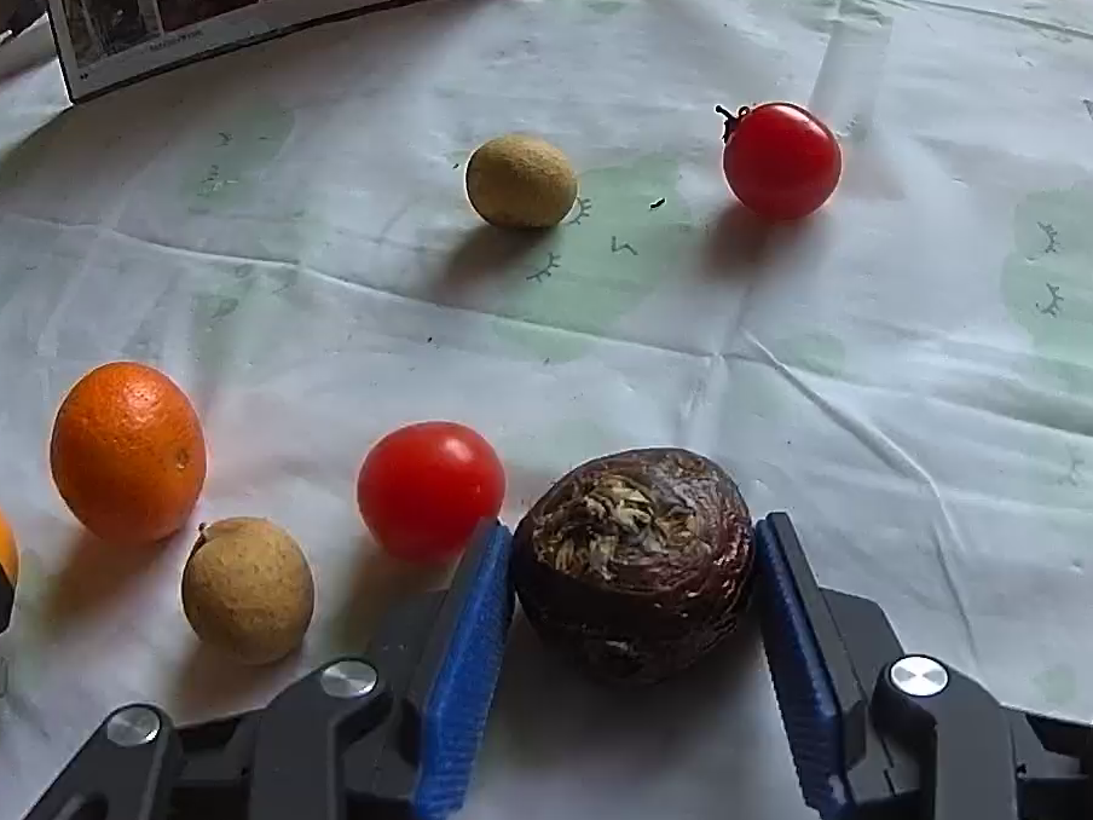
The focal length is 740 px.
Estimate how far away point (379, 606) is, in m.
0.13
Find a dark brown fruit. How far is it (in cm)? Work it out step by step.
Pixel: (635, 578)
Endpoints: (513, 564), (752, 564)
Size in the image = 752 - 513 = 239 px
Real size ~ 3.7 cm
Depth = focal length * real size / size in the image = 740 * 3.7 / 239 = 11.5 cm
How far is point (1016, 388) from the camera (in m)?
0.14
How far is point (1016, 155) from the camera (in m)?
0.19
